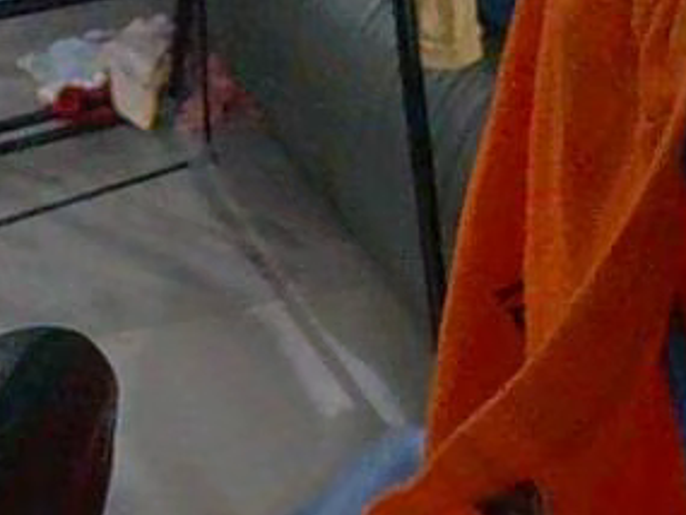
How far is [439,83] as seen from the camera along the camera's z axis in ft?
2.734

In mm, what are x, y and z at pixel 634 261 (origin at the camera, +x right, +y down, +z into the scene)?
(59, 1, 196)

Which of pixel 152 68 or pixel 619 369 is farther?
pixel 152 68

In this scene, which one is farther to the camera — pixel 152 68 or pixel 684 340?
pixel 152 68

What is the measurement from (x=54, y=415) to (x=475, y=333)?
0.692ft

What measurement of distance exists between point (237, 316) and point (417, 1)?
18.30 inches

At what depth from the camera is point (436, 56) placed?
79.6 centimetres

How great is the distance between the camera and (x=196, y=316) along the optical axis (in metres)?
1.110

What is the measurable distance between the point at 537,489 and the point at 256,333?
876 mm

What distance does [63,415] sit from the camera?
0.282ft

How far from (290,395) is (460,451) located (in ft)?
2.657

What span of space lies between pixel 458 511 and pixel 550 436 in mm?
51

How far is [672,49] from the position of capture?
18.7 centimetres

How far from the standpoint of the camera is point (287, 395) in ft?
3.402

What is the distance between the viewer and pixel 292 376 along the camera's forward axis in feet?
3.465

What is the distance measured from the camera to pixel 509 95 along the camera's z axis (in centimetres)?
26.5

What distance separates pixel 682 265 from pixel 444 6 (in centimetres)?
60.1

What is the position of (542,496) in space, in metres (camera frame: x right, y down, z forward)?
(0.048, 0.058, 0.232)

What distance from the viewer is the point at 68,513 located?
0.086 m

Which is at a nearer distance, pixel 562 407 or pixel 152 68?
pixel 562 407

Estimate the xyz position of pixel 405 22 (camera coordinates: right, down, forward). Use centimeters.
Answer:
(4.9, -18.1, 77.1)
